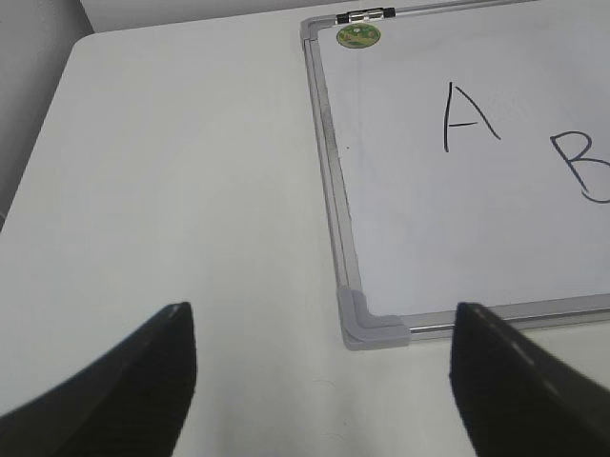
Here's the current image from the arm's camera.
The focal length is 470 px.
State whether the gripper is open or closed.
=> Can't tell; no gripper is clearly visible
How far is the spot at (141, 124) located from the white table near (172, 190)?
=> 11.6 cm
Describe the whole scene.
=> A whiteboard with a grey frame lies on a plain white surface, partly cut off by the right side of the photo. The letters A and B are handwritten on it in black, and a green oval item sits near its top left corner beside a black and silver piece on the frame. The left side of the surface is empty, and dark blurry shapes show at the bottom edge.
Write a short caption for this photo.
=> Whiteboard with handwritten letters on a white table
